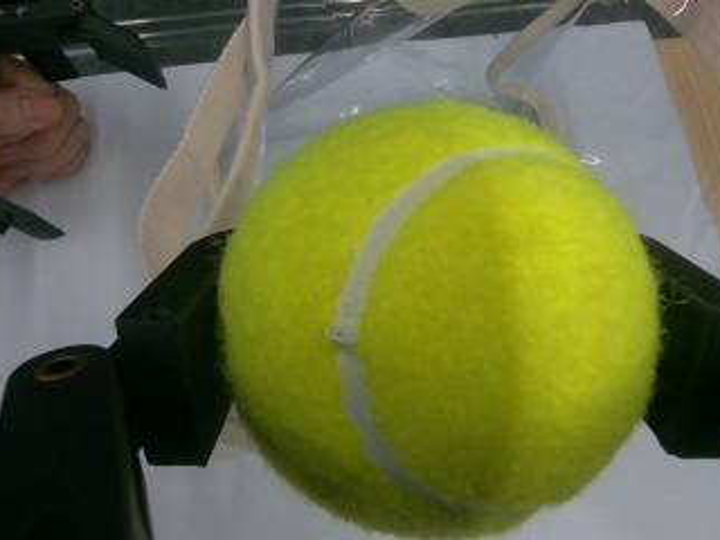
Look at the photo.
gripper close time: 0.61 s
Prompt: Say the depth of the ball at pixel (437, 313). Measure in cm.
Response: Approximately 6.0 cm.

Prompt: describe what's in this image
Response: A close-up of a yellow-green tennis ball between two dark gripper jaws, with a beige strap, clear plastic and a white surface behind it, and part of a hand at the left.

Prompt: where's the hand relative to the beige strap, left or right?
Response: The hand is to the left of the beige strap.

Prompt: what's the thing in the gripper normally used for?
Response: It's a tennis ball, normally hit back and forth with rackets in a game of tennis.

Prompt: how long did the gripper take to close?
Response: 0.61 s

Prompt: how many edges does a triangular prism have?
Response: A triangular prism has nine edges.

Prompt: Is point (316, 309) out past 4 cm from the camera? True or false?
Response: true

